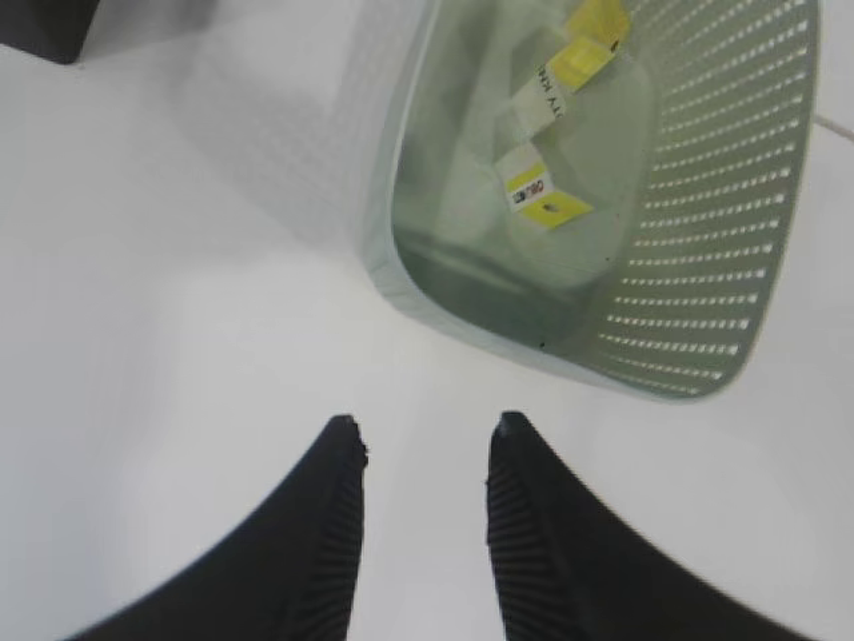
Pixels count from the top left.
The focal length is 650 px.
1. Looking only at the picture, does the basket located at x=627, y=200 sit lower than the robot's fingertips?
no
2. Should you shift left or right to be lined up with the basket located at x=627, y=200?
right
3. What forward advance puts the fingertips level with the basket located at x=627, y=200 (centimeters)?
21.1 cm
